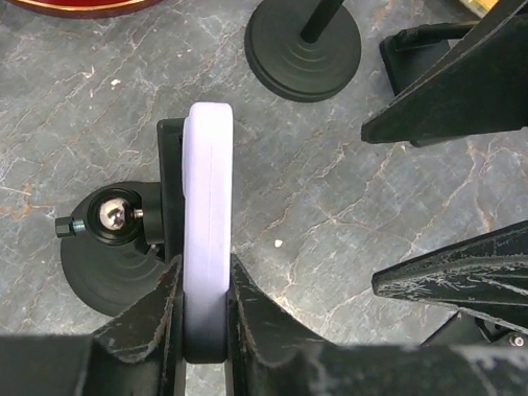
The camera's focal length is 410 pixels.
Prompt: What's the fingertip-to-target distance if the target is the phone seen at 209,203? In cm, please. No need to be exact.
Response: 4

